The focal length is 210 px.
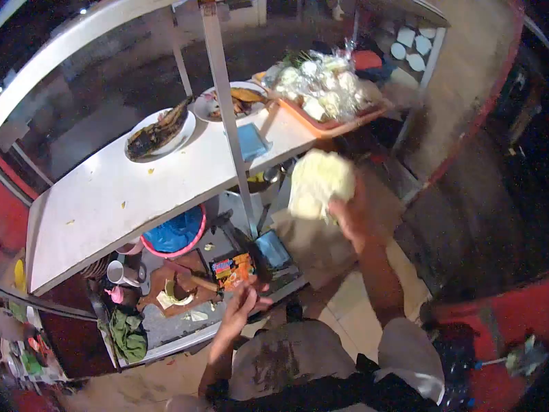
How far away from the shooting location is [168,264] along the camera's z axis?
0.644 m

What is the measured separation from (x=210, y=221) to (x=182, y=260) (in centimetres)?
17.5

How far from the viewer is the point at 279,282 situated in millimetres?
618

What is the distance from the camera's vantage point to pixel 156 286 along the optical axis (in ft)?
1.947

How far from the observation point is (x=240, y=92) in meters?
0.481

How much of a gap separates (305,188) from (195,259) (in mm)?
513

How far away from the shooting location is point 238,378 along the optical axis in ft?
0.982

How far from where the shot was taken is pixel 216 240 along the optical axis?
701 mm

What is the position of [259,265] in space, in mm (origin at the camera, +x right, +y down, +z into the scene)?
(-45, 186, 640)

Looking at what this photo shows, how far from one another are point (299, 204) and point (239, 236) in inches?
17.60

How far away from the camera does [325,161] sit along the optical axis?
12.38 inches

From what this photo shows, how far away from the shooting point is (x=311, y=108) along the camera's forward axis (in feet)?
1.450

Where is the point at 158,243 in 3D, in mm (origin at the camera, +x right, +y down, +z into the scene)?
(-352, 119, 572)

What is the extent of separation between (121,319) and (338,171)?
0.764 m

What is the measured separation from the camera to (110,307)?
1.615ft

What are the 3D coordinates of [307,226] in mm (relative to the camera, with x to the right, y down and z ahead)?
(111, 69, 712)
